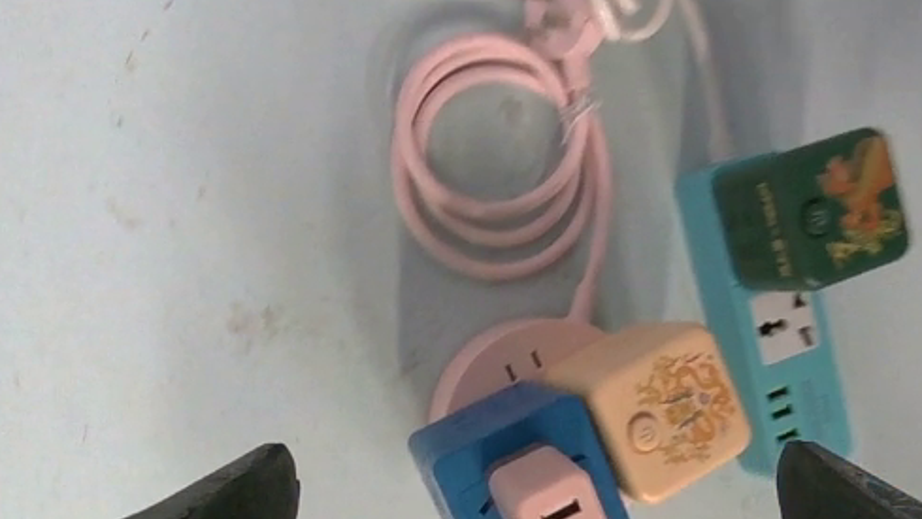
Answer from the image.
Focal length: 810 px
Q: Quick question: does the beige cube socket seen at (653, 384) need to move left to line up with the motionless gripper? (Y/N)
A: Y
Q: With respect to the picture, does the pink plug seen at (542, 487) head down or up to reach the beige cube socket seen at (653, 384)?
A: Up
